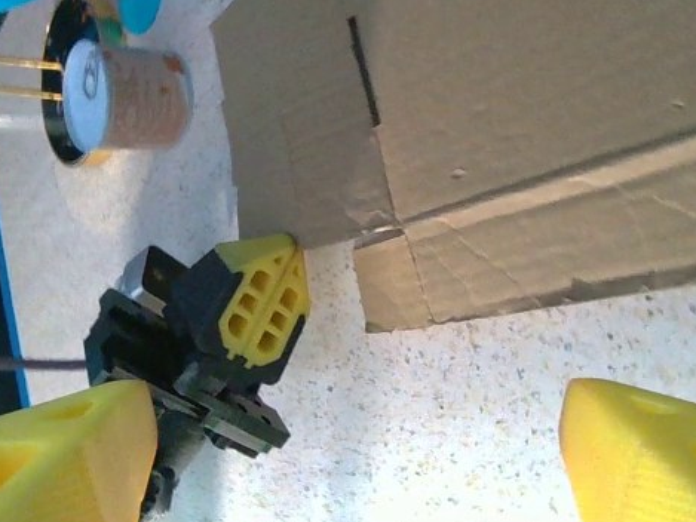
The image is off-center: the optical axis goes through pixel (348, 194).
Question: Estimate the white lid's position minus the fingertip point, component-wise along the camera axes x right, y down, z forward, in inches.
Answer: [-7.2, -4.5, 12.1]

